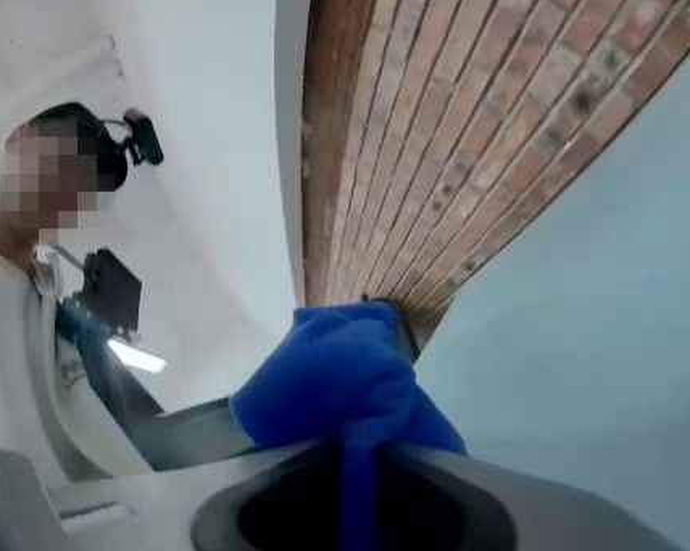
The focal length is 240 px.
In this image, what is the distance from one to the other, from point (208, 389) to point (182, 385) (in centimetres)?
49.4

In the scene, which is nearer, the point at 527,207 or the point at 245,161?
the point at 527,207

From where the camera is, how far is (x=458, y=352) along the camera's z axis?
1.297ft

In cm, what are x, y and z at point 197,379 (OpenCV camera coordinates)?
(-251.2, 165.2, 351.2)

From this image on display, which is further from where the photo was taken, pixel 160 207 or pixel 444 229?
pixel 160 207

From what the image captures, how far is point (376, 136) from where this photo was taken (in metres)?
0.628

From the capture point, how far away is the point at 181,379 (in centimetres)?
348.1

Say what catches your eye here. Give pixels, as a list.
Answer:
- blue cloth (334,374)

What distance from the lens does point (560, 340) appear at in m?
0.179

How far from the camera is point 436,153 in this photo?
1.815 feet

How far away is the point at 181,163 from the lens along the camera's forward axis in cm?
130.1

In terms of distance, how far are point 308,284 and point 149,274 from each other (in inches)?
83.50

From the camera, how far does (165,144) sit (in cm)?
126.7

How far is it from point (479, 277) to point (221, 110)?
0.969 meters

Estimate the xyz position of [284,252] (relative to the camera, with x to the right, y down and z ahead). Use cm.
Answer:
(-29.6, -11.8, 119.8)

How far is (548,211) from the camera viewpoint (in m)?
0.417

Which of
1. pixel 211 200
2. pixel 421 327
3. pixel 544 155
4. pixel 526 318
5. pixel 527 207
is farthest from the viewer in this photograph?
pixel 211 200

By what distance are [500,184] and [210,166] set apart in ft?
3.901
